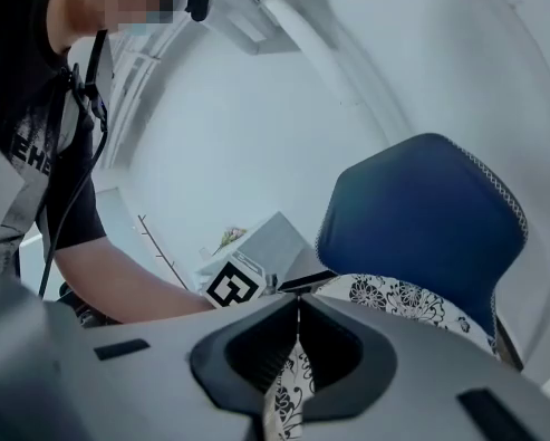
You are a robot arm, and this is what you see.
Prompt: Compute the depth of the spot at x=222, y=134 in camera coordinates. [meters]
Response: 1.40 meters.

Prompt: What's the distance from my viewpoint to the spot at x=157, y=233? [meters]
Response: 2.47 meters.

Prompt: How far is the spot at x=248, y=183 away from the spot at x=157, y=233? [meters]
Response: 2.01 meters.

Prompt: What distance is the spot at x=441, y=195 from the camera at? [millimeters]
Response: 216 millimeters.

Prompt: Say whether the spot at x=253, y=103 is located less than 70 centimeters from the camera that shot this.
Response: No.

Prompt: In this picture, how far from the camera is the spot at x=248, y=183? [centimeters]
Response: 146 centimeters.

